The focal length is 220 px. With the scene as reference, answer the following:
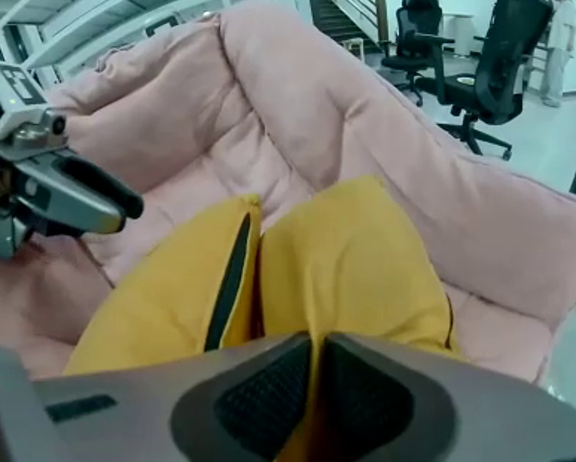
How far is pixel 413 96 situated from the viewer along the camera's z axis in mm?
1908

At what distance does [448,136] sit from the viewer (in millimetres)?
254

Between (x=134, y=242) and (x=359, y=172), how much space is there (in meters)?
0.346

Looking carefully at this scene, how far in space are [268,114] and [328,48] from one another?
14.4 centimetres

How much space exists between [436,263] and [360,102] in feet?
0.842

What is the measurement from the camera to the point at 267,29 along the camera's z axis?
30.2 centimetres

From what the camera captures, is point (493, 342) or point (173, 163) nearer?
point (493, 342)

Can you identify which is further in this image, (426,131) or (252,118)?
(252,118)

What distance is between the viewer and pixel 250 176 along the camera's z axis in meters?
0.361

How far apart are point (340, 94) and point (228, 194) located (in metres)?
0.232

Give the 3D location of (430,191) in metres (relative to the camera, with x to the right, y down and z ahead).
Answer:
(0.177, -0.049, 0.241)

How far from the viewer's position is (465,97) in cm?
82.6

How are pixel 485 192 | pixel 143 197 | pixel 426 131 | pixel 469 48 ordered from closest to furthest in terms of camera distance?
pixel 485 192 < pixel 426 131 < pixel 143 197 < pixel 469 48

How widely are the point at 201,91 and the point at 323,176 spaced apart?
24.1 cm

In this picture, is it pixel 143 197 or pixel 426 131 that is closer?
pixel 426 131

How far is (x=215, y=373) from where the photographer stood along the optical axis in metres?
0.071

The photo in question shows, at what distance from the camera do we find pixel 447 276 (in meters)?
0.258

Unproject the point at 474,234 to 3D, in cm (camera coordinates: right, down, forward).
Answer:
(21.7, 0.6, 21.0)

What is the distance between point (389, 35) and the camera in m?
2.833

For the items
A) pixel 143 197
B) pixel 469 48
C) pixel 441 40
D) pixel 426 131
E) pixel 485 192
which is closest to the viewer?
pixel 485 192

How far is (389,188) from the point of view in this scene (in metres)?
0.282

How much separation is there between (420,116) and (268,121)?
9.63 inches

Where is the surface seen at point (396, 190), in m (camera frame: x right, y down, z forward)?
(0.145, -0.055, 0.274)
